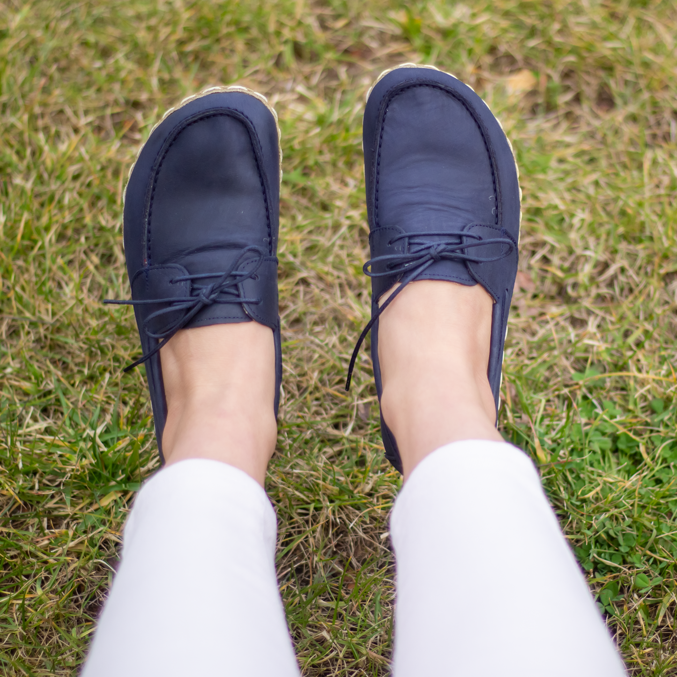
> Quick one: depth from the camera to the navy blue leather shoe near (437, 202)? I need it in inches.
roughly 19.0 inches
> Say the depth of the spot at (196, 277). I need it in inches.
roughly 18.3 inches
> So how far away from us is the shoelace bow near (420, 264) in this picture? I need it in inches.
roughly 17.9 inches
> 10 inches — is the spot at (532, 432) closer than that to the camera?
no
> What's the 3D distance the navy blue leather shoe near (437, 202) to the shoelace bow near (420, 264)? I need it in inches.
roughly 2.0 inches
